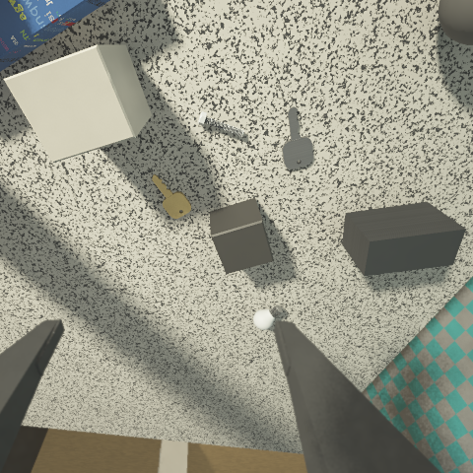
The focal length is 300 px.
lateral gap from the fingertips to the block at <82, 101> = left 6cm
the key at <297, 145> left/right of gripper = right
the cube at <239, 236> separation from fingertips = 18cm
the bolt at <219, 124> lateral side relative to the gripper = right
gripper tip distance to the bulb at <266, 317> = 30cm
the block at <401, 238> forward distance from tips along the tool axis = 16cm
